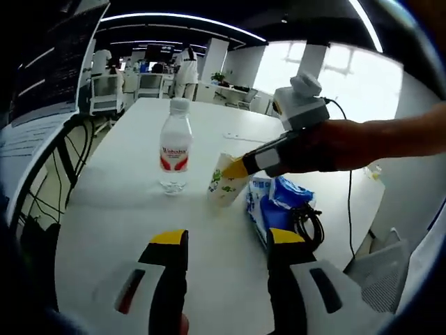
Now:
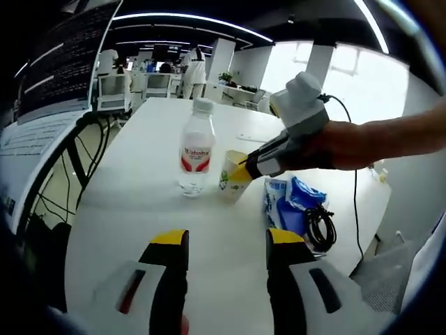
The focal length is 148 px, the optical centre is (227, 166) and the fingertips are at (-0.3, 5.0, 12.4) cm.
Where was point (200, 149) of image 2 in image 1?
[177, 147]
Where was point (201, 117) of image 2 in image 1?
[178, 116]
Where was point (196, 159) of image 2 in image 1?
[173, 158]
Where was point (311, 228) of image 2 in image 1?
[296, 227]
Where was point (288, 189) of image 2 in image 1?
[271, 188]
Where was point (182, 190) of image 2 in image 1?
[163, 189]
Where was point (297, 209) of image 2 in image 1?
[281, 207]
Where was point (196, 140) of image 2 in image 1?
[173, 139]
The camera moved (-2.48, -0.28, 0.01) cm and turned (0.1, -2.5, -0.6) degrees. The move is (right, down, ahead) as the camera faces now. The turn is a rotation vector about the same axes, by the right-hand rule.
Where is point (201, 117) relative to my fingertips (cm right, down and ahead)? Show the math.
Match in image 1: (178, 116)
Lens distortion: too large to triangulate
Estimated depth ≈ 19.9 cm
Right of the camera ≈ -3.7 cm
Down from the camera ≈ -6.9 cm
Offset = (right, down, depth) - fingertips = (-3.7, -6.9, 19.9) - (-0.3, 5.0, 12.4) = (-3.4, -11.9, 7.5) cm
Between the fingers? no
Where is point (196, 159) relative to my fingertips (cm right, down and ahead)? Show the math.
Match in image 1: (173, 158)
Lens distortion: too large to triangulate
Estimated depth ≈ 22.1 cm
Right of the camera ≈ -4.8 cm
Down from the camera ≈ -1.1 cm
Offset = (right, down, depth) - fingertips = (-4.8, -1.1, 22.1) - (-0.3, 5.0, 12.4) = (-4.5, -6.1, 9.7) cm
Between the fingers? no
